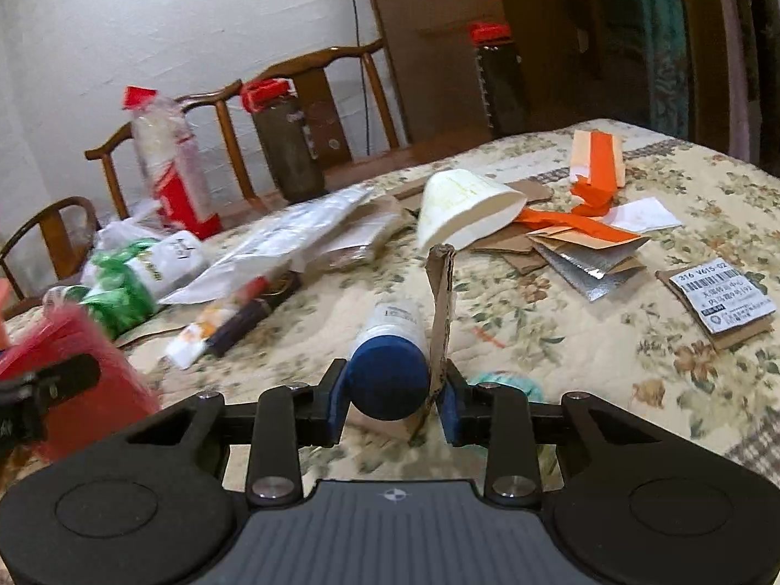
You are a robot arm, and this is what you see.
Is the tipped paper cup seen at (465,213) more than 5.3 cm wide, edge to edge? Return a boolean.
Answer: True
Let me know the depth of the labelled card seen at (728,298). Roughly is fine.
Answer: 18 cm.
